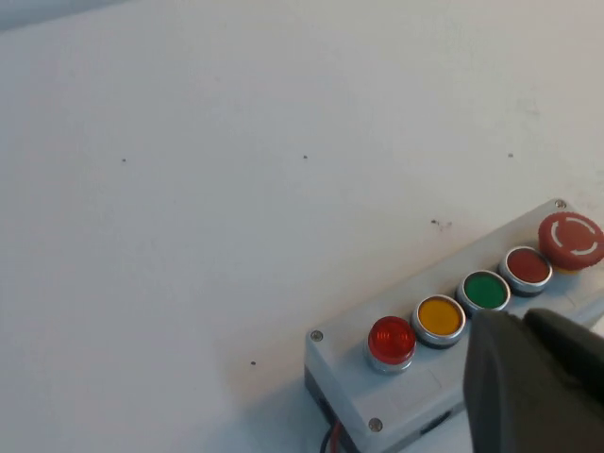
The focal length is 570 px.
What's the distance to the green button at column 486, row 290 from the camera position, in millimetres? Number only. 339
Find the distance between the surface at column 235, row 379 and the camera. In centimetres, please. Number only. 39.6
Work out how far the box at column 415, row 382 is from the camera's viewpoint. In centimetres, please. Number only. 32.2
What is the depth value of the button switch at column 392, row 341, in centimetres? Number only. 31.9
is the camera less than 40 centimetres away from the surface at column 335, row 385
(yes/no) Yes.
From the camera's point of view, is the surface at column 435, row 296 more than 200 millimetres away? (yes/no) Yes.
